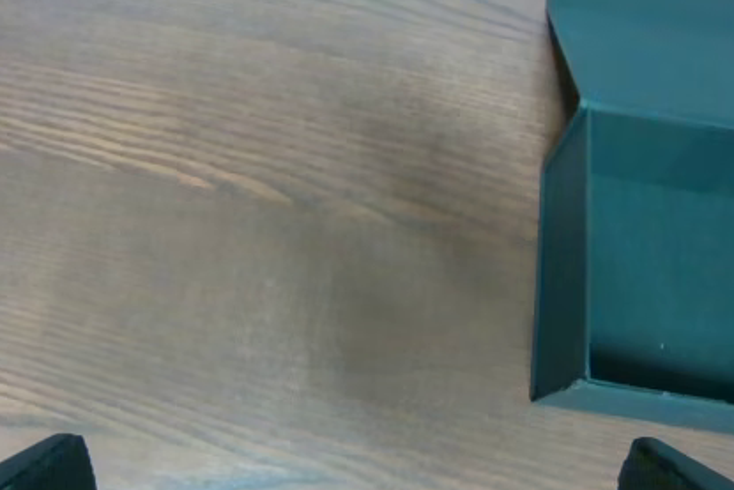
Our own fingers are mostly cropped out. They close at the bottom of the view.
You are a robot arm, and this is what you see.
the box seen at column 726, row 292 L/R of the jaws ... Right
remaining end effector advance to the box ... 28.9 centimetres
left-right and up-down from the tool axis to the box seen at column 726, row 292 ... Right 26.9 centimetres, down 12.5 centimetres
